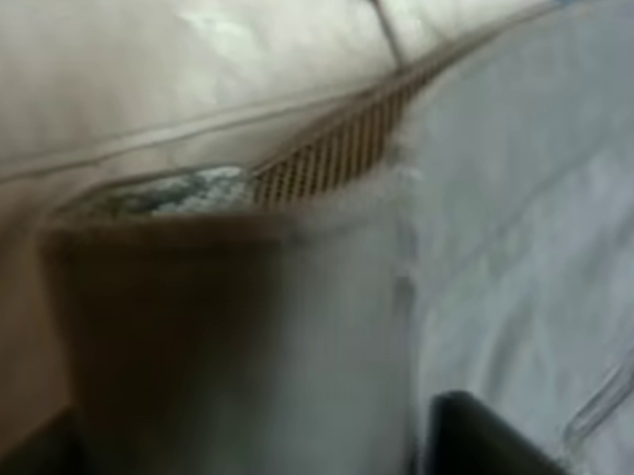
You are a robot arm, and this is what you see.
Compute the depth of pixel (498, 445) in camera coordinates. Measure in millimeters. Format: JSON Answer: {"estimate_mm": 77}
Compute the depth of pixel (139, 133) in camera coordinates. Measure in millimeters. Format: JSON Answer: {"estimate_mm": 128}
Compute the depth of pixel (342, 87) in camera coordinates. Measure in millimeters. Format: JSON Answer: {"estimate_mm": 160}
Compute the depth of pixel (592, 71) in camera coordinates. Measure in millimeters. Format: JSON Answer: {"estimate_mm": 165}
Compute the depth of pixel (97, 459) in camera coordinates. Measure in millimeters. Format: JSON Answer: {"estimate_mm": 83}
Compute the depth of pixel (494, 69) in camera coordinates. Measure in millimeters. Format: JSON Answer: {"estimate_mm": 144}
